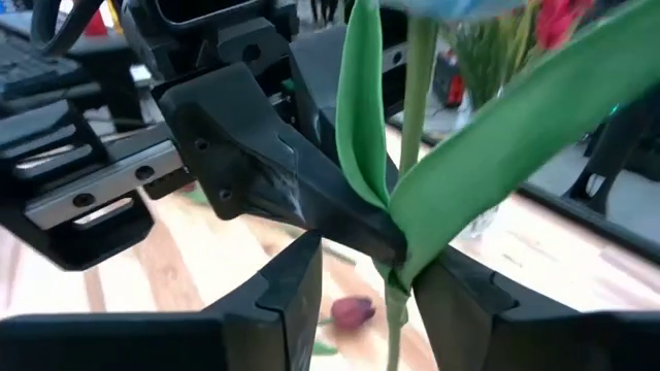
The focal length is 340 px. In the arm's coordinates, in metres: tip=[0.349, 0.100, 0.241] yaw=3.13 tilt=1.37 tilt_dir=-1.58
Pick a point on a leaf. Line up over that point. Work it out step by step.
Leaf: pixel (485, 144)
Where the gripper would land: (367, 242)
Error right in the image ~ 0.022 m
Error up in the image ~ -0.018 m (as if seen from straight overhead; perspective puts the point's pixel above the landing spot)
Image right, in the arm's axes = (cos(yaw), sin(yaw)) = (cos(3.13), sin(3.13)) = (-1.000, 0.012)
Image up, in the arm's axes = (-sin(yaw), cos(yaw)) = (-0.012, -1.000)
Move = error right * image right + error up * image up = 0.022 * (-1.000, 0.012) + (-0.018) * (-0.012, -1.000) = (-0.022, 0.018) m
New position = tip + move = (0.349, 0.100) + (-0.022, 0.018) = (0.327, 0.118) m
Length of the move = sqrt((-0.022)**2 + 0.018**2) = 0.028 m
Already lined up (within 0.02 m)? 0.028 >= 0.02, so no
